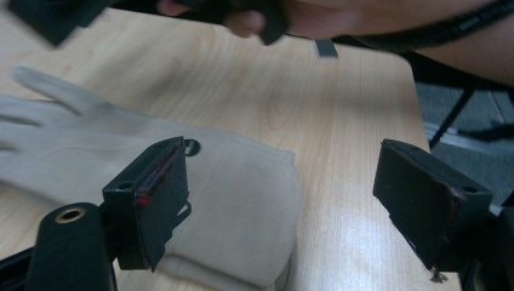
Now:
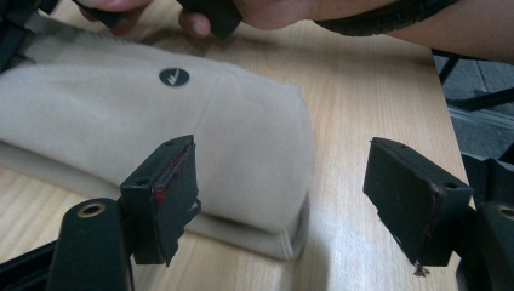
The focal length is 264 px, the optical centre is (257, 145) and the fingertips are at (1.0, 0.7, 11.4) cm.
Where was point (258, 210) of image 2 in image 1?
[246, 266]
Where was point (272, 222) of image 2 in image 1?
[259, 278]
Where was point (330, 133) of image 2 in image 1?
[322, 190]
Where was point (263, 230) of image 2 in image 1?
[252, 284]
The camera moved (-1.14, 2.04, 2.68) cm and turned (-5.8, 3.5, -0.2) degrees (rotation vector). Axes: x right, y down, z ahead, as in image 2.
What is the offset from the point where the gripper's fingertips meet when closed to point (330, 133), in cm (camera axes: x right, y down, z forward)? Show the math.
In image 1: (322, 190)
Lens distortion: small
With the camera's turn undone = (322, 190) rotated by (5.8, -3.5, 0.2) degrees = (304, 163)
Disparity in y = 163 - 133 = 30 px
Pixels from centre = 163 - 145 = 18 px
Depth = (focal length * move down - pixels from centre * move ahead) / disparity = (264 * 2.04 - 18 * 2.68) / 30 = (538.56 - 48.24) / 30 = 490.32 / 30 = 16.3 cm
Right of the camera = (x - centre x) * depth / focal length = (330 - 257) * 16.3 / 264 = 4.5 cm
Down from the camera = (y - centre y) * depth / focal length = (133 - 145) * 16.3 / 264 = -0.7 cm
From the fingertips = (right, down, depth) - fingertips = (4.5, -0.7, 16.3) - (1.0, 0.7, 11.4) = (3.5, -1.4, 4.9) cm
Between the fingers? no
